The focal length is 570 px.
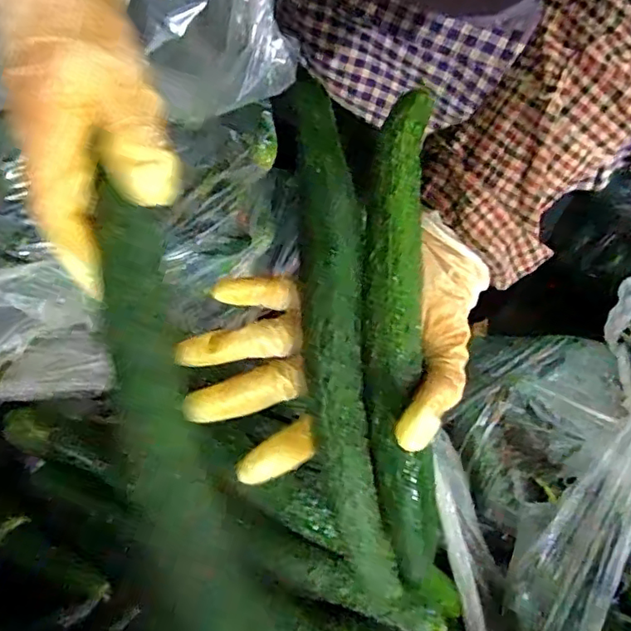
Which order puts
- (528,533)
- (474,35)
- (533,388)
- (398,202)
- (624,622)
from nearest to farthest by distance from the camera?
(398,202) → (624,622) → (474,35) → (528,533) → (533,388)

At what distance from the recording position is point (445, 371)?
0.29m

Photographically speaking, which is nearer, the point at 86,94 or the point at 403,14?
the point at 86,94

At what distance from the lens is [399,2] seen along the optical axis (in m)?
0.50

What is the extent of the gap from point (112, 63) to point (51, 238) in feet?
0.26

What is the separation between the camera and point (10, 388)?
1.565 ft

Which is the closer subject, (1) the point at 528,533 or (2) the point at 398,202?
(2) the point at 398,202

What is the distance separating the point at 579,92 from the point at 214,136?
185 millimetres

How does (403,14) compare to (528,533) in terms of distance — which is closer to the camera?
(403,14)

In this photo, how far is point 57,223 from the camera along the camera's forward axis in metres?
0.24

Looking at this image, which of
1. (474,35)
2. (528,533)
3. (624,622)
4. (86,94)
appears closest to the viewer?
(86,94)

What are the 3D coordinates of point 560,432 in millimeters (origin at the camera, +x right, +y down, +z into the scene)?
(265, 126, 619)

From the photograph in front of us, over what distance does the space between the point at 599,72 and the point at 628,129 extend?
0.107 ft

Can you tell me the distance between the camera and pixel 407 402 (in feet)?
0.96

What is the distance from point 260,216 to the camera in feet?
0.99

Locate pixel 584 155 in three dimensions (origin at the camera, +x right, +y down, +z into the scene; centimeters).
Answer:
(14.0, -8.3, 29.9)

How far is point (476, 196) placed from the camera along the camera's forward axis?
11.56 inches

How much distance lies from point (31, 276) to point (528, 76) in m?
0.37

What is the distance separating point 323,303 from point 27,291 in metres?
0.28

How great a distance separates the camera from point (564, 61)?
284 mm

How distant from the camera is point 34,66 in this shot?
231 millimetres

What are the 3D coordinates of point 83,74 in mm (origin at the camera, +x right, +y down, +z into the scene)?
(-94, -98, 231)

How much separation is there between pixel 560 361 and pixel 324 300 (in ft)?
1.56
